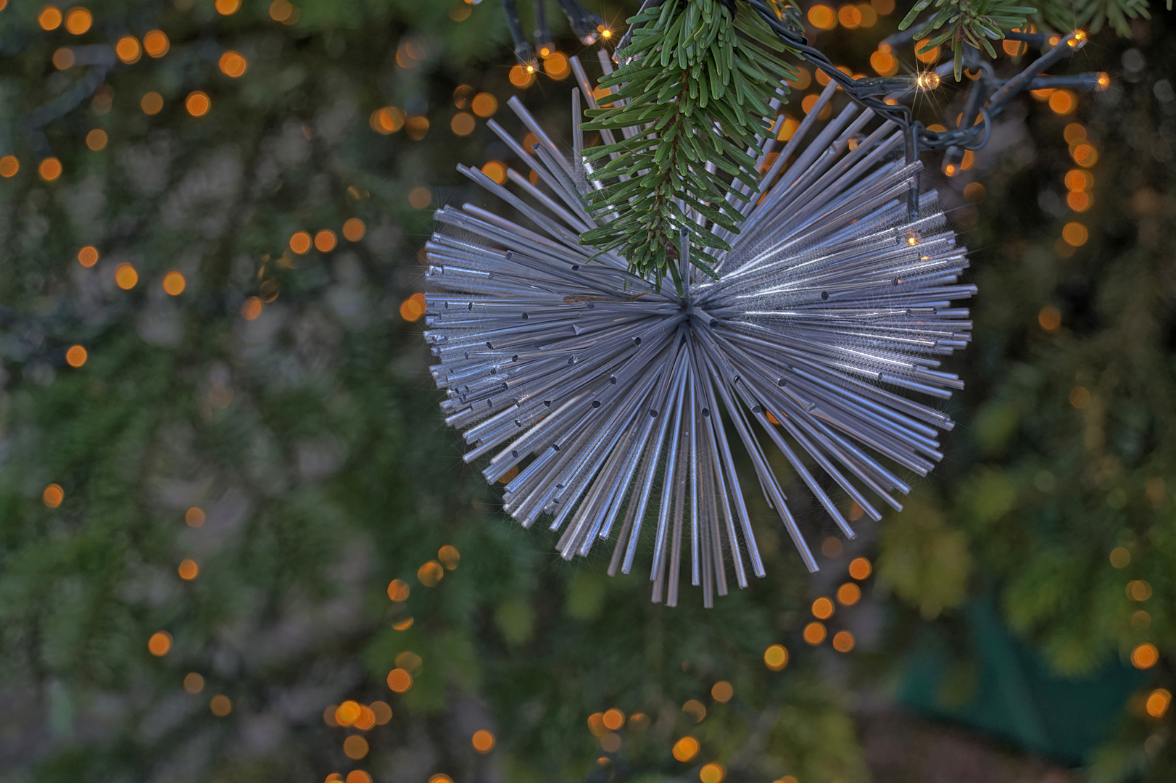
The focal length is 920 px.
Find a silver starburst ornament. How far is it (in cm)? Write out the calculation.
Pixel: (702, 351)
Endpoints: (444, 402), (970, 294)
Apparent span = √((970 - 444)² + (402 - 294)²) = 537 px
Physical span ≈ 14.8 cm
Depth = focal length · physical span / apparent span = 920 · 14.8 / 537 = 25.4 cm
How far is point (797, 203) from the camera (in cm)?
25.7
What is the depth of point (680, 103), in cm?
22.3
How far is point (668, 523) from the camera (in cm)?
26.7
